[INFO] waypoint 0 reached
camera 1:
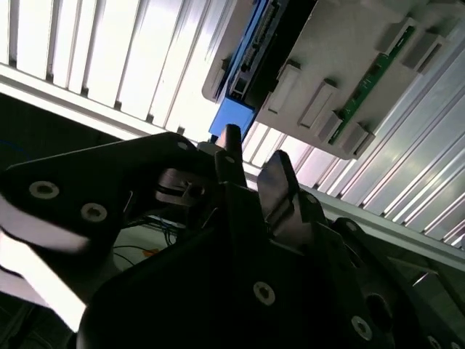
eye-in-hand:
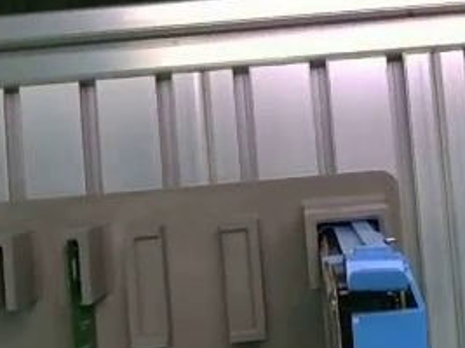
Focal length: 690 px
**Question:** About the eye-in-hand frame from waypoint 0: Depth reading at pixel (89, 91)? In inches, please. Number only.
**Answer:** 14.4

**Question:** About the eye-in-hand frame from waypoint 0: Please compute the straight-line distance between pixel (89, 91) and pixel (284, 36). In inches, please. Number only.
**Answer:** 4.1

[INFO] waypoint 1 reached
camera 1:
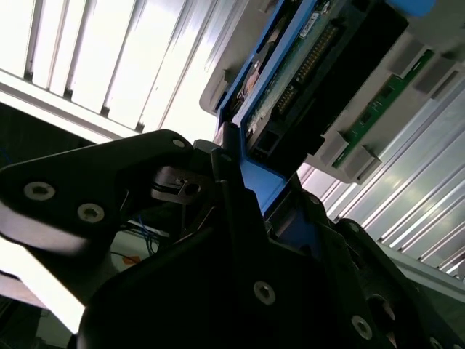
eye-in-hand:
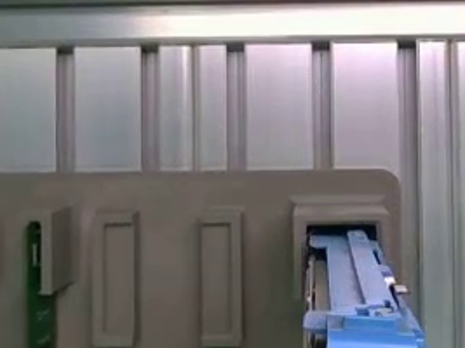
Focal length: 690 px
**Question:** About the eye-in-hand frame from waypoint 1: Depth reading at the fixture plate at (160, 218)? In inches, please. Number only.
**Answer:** 12.5

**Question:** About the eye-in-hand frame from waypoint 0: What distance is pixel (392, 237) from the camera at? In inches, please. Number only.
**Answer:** 13.5

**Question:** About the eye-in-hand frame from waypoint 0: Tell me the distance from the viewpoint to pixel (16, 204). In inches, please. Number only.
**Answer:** 14.3

